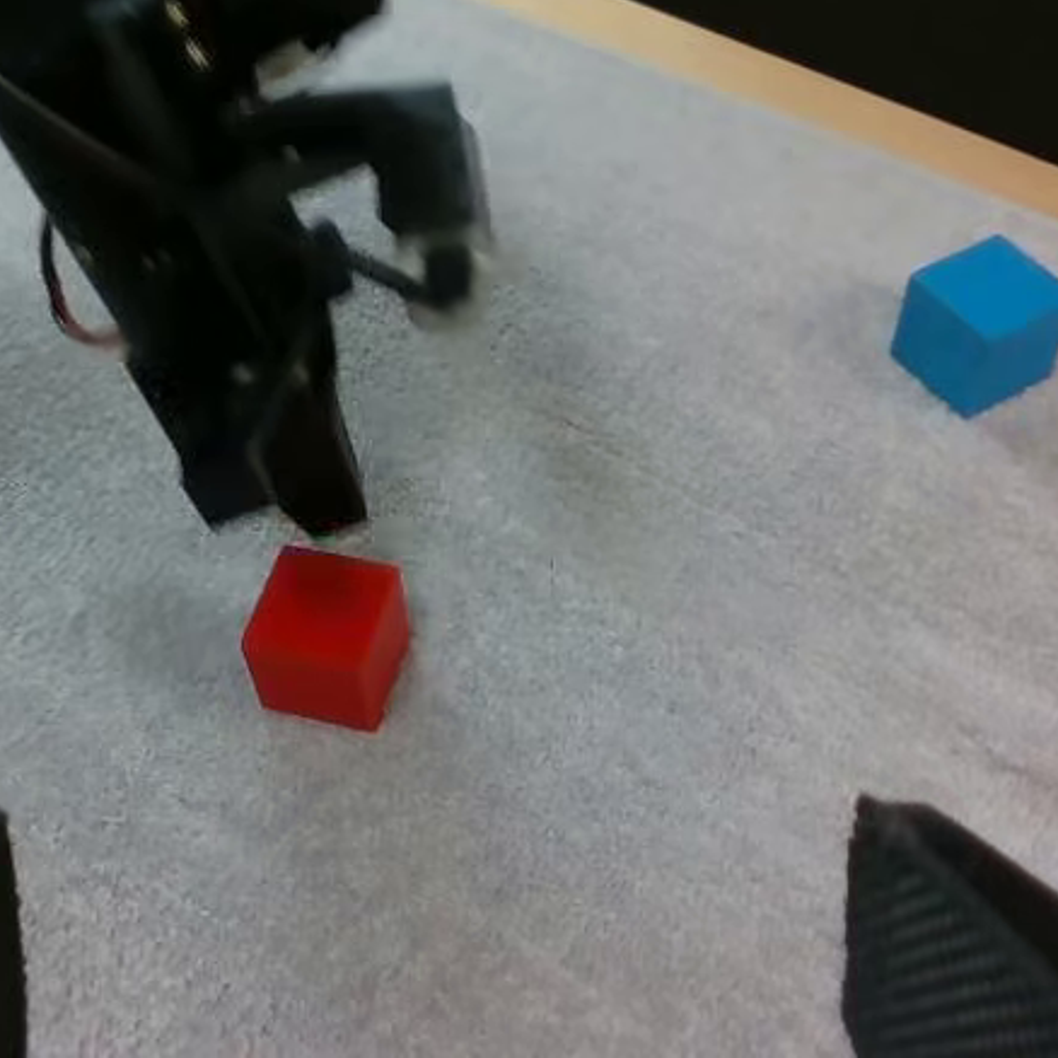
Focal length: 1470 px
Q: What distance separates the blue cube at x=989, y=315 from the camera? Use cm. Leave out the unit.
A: 50.1
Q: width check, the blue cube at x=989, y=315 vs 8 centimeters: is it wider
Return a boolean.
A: False
